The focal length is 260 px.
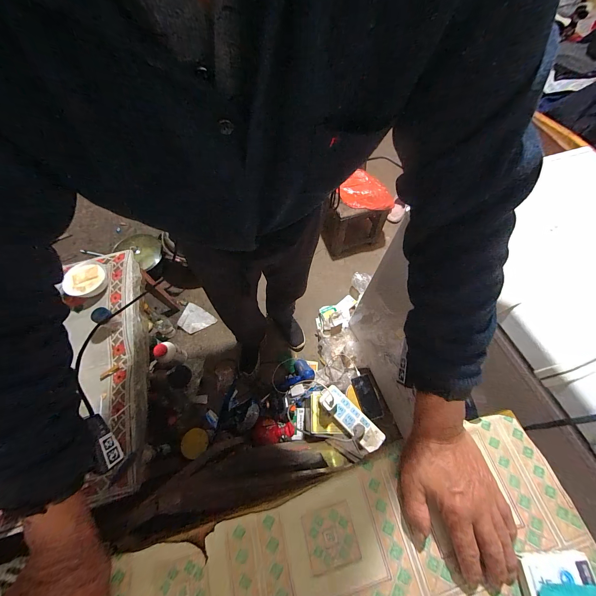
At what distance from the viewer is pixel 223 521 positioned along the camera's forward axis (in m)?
0.292

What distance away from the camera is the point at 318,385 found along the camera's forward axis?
3.838ft

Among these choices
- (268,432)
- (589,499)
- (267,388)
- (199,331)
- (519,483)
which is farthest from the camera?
(199,331)

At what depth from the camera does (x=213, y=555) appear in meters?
0.282

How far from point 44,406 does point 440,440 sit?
413mm

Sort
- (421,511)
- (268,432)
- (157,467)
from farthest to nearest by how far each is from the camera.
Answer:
1. (268,432)
2. (157,467)
3. (421,511)

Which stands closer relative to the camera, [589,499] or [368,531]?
[368,531]

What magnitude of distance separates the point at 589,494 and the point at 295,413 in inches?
34.36

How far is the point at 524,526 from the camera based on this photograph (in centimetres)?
29.1

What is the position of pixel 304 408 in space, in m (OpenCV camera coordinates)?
(0.029, 0.491, 1.140)

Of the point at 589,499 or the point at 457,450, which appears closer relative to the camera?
the point at 457,450

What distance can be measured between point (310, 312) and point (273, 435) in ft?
1.963

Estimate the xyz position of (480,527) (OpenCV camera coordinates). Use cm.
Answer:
(18.9, 23.6, 26.4)

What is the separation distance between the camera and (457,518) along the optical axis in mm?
261

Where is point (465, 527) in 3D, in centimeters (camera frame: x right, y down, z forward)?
(17.0, 23.4, 26.1)

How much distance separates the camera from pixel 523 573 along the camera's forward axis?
10.48 inches

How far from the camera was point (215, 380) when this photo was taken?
1.195 m

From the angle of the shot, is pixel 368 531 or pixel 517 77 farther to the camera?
pixel 368 531

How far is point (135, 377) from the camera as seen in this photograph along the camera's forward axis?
77.9cm

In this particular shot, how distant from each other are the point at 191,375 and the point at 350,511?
951mm

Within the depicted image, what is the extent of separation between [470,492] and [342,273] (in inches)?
49.60

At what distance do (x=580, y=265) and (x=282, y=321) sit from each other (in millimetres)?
1095

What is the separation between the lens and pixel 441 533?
0.920ft
